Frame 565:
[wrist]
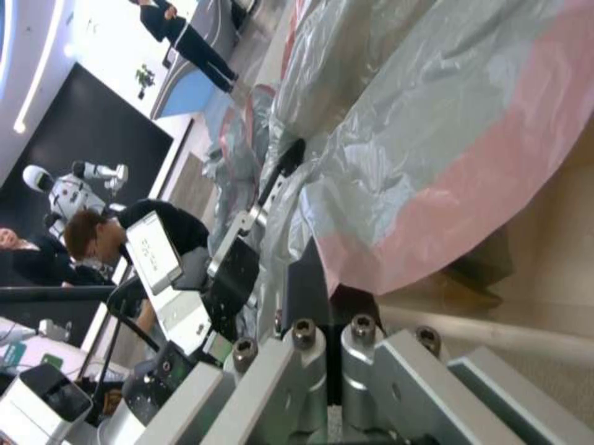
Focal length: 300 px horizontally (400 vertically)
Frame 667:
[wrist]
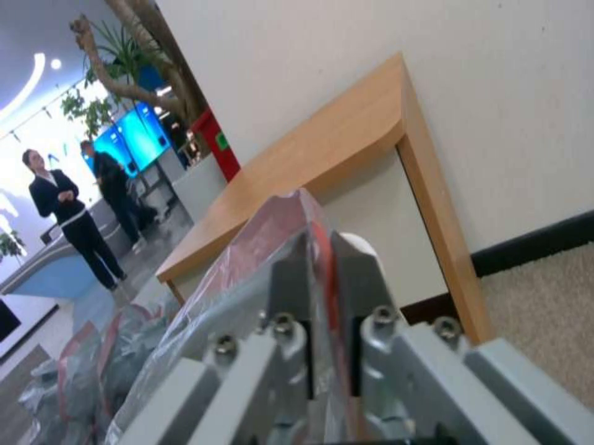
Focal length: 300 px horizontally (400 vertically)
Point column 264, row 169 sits 2 feet from the camera.
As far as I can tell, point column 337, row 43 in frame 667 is 2 feet from the camera.
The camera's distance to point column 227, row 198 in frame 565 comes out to 3 feet.
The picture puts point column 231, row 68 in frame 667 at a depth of 2 feet.
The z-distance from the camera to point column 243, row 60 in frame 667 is 2 feet.
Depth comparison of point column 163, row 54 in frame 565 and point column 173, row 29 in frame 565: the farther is point column 163, row 54 in frame 565.
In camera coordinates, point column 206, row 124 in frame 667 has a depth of 3 feet.
